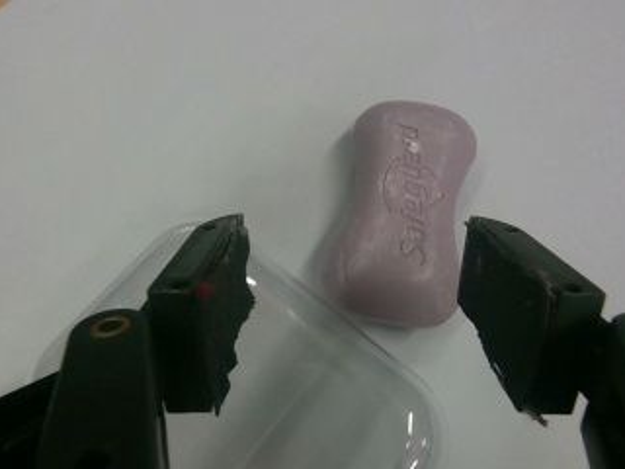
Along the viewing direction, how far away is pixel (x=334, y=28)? 228 millimetres
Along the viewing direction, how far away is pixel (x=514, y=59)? 215 millimetres
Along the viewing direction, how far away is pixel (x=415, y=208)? 154 millimetres
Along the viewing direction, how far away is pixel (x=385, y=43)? 222 millimetres
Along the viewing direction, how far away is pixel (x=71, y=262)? 185 millimetres
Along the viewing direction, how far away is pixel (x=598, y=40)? 218 millimetres
